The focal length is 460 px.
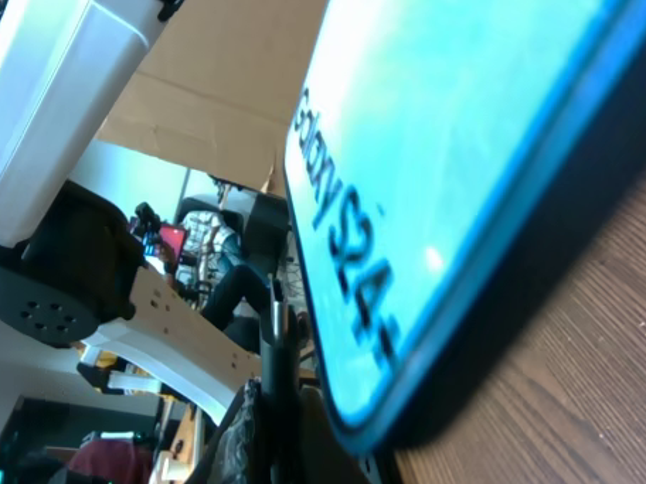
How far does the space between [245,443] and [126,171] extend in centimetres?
386.8

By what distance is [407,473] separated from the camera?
0.448 m

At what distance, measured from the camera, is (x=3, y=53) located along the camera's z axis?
19.5 cm

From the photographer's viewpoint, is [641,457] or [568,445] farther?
[568,445]

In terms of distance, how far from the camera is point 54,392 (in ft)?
13.779

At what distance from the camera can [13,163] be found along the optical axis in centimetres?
23.0

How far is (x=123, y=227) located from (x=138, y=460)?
2.161 meters

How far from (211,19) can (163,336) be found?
0.725 m

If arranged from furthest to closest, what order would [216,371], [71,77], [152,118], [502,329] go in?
[152,118] → [216,371] → [502,329] → [71,77]

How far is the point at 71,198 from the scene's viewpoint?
0.308m

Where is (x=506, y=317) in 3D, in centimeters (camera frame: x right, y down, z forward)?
(14.8, 6.2, 38.4)

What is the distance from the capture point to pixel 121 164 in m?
3.536

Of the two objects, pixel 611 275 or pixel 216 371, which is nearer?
pixel 611 275

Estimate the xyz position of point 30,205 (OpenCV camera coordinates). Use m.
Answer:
(-0.169, -0.021, 0.252)

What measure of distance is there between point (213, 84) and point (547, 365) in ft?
2.670

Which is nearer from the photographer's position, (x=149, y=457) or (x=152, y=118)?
(x=152, y=118)

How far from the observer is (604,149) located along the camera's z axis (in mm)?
340

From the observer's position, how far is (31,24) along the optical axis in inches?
7.45

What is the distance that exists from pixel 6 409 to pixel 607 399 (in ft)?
16.600

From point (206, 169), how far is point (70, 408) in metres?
4.200

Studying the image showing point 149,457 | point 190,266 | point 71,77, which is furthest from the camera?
point 190,266

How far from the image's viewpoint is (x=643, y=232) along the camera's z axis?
0.974ft

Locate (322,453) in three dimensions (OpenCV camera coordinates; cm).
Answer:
(0.0, 3.0, 6.5)
